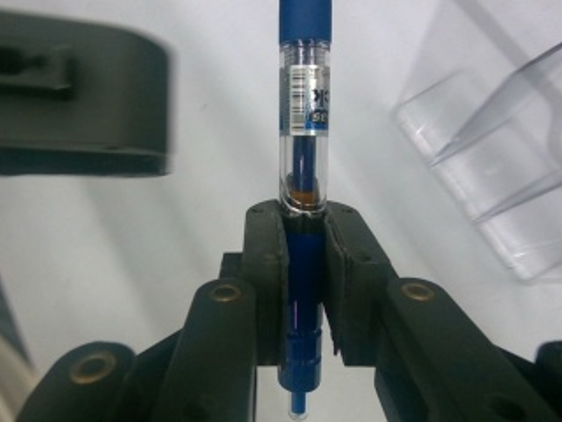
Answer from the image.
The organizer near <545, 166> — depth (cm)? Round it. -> It's about 22 cm away.
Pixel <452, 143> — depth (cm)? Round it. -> It's about 23 cm away.
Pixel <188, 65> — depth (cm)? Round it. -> It's about 25 cm away.
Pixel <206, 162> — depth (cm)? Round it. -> It's about 24 cm away.
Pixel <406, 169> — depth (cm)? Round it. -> It's about 23 cm away.
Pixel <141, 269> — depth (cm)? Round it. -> It's about 22 cm away.
